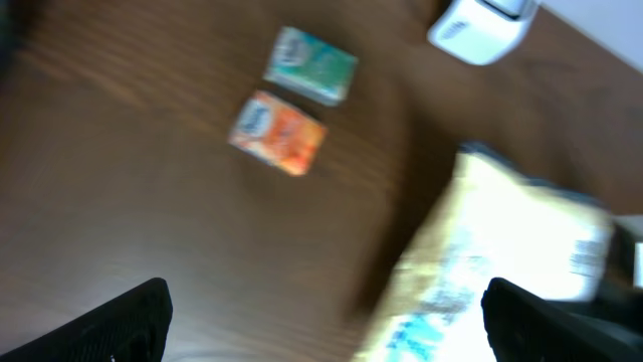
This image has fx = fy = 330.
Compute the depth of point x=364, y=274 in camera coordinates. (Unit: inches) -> 13.5 in.
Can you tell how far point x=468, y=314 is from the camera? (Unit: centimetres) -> Estimated at 25.5 cm.
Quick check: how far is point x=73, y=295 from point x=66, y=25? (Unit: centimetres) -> Roughly 22.7 cm.
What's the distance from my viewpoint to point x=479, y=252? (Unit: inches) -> 9.6 in.
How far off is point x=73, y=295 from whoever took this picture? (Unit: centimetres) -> Somewhere near 26.2 cm.
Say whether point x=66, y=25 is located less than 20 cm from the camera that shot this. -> No
